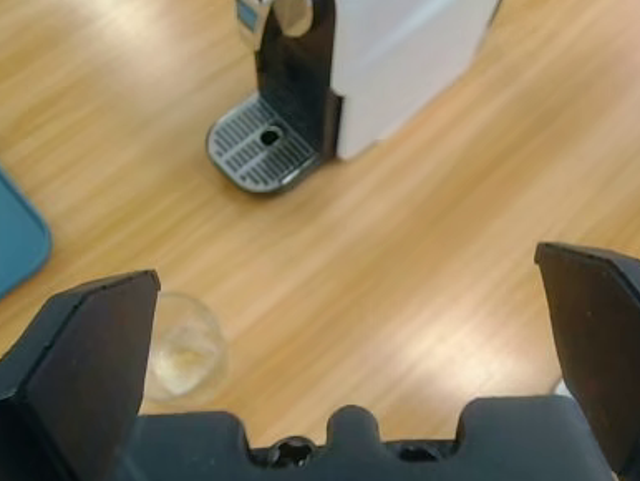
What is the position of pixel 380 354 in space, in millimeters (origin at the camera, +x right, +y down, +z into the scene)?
(50, 95, 403)

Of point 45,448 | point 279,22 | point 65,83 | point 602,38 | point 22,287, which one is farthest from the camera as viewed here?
point 602,38

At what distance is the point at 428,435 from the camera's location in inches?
14.90

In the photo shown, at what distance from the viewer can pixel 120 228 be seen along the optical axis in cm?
43.7

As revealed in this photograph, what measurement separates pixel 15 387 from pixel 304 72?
1.103 feet

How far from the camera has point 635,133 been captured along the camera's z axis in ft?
1.64

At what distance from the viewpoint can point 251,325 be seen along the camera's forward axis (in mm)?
409

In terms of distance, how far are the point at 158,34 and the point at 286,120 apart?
0.546 ft

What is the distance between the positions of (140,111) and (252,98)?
0.11m

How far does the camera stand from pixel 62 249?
42.7cm

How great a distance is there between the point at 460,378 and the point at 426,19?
27.7 centimetres

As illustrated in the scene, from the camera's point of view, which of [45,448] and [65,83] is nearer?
[45,448]

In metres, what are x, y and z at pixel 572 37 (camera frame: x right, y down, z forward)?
(0.274, -0.218, 0.544)

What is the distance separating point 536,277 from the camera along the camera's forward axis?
0.43 metres

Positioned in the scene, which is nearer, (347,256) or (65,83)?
(347,256)

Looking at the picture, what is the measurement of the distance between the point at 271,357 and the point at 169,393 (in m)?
0.08

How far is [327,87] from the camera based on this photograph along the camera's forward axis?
365 millimetres

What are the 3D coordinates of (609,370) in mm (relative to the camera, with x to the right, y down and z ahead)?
(56, 25, 89)

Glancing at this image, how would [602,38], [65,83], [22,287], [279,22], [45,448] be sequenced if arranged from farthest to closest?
[602,38], [65,83], [22,287], [279,22], [45,448]

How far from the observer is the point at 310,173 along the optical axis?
0.46m

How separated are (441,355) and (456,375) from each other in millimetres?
21

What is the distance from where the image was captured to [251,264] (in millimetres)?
429

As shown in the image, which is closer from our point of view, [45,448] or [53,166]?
[45,448]
